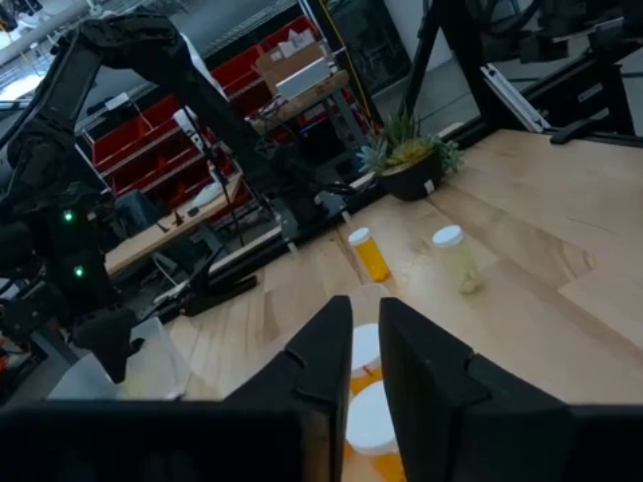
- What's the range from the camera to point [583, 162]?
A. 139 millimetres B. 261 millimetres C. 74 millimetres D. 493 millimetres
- D
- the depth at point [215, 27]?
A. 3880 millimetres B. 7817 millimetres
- A
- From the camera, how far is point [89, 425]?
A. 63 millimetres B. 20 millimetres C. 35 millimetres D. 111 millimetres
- C
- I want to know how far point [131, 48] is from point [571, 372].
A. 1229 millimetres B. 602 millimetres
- B
